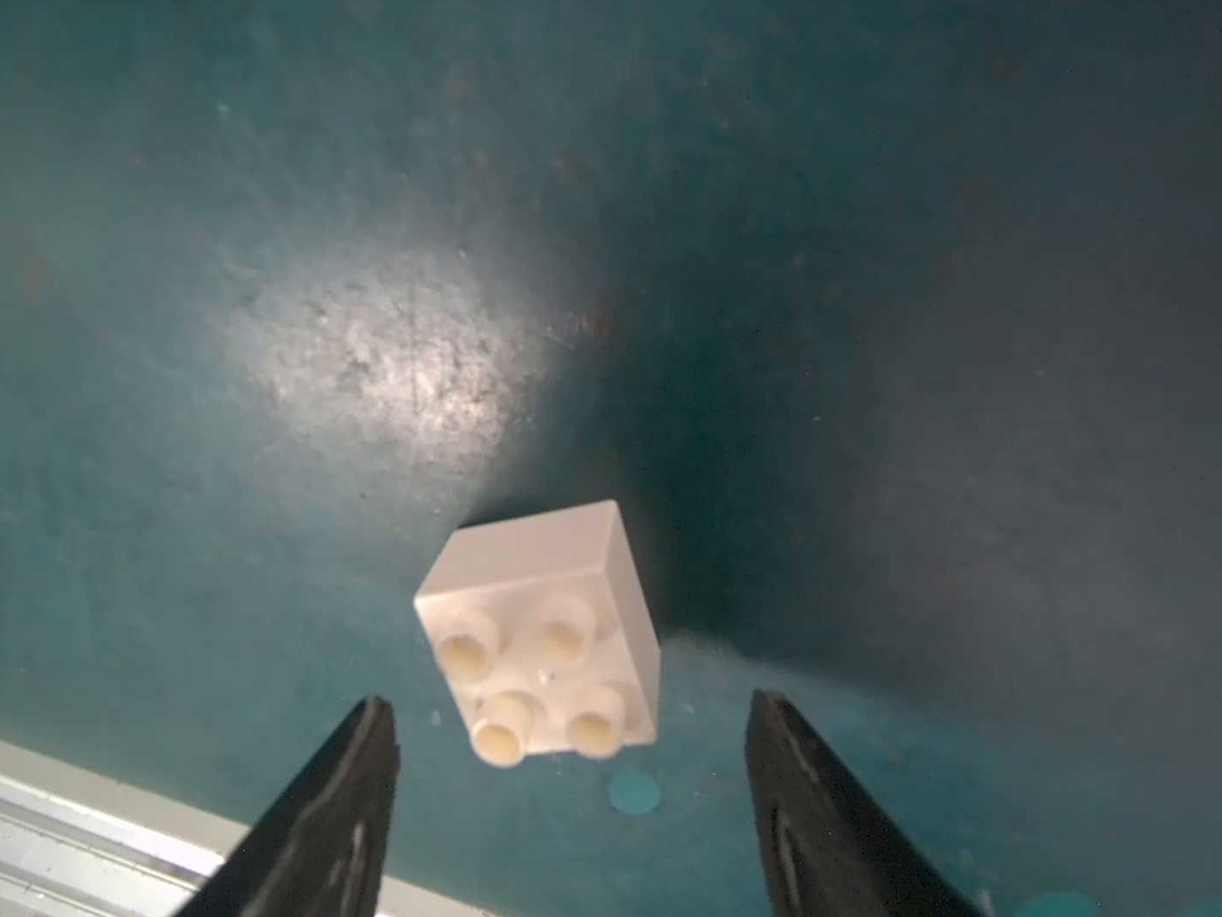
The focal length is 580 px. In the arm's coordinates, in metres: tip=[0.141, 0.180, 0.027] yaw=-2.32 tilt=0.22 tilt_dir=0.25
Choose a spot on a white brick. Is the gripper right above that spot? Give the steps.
White brick: pixel (544, 629)
Where the gripper would land: (551, 737)
Gap right in the image ≈ -0.001 m
Gap up in the image ≈ 0.021 m
Image right, in the arm's axes = (cos(yaw), sin(yaw)) = (cos(-2.32), sin(-2.32)) = (-0.681, -0.732)
Image up, in the arm's axes = (-sin(yaw), cos(yaw)) = (0.732, -0.681)
Move = gap right × image right + gap up × image up = -0.001 × (-0.681, -0.732) + 0.021 × (0.732, -0.681) = (0.016, -0.014) m
Goal = tip + move = (0.141, 0.180) + (0.016, -0.014) = (0.157, 0.166) m
Length of the move = √(0.016² + (-0.014)²) = 0.021 m
Lined up (within 0.02 m)? 0.021 ≥ 0.02, so no
